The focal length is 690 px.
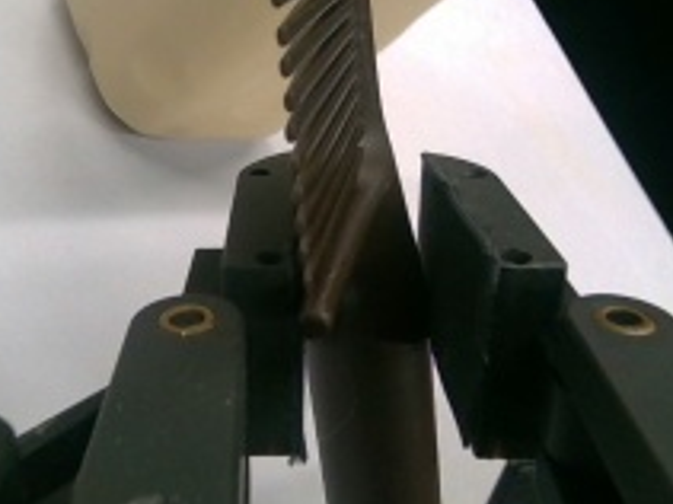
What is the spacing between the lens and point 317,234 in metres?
0.085

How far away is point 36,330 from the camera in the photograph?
179 mm

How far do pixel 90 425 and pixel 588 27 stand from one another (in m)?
1.344

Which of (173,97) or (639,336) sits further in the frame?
(173,97)

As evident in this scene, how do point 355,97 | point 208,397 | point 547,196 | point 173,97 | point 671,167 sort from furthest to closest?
point 671,167
point 547,196
point 173,97
point 355,97
point 208,397

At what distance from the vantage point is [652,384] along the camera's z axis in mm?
66

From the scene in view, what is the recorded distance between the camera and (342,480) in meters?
0.100

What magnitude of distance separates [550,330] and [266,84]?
0.155 meters

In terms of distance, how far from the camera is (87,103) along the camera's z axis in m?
0.223

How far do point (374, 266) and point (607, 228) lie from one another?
1.421ft

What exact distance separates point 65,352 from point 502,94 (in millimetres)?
370

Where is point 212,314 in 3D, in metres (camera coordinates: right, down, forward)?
(-0.014, 0.007, 0.075)

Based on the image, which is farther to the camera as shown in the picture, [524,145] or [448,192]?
[524,145]

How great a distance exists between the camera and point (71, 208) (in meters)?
0.202

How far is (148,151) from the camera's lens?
23.2 cm

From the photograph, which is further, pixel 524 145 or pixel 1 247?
pixel 524 145

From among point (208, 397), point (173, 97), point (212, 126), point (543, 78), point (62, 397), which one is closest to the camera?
point (208, 397)

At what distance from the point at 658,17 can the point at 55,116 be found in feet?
3.948

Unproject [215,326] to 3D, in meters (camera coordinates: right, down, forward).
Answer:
(-0.013, 0.008, 0.073)

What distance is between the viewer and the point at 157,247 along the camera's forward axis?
0.218m

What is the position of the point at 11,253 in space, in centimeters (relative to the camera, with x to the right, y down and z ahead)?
(-8.8, 0.0, 18.2)

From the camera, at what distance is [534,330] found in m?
0.081
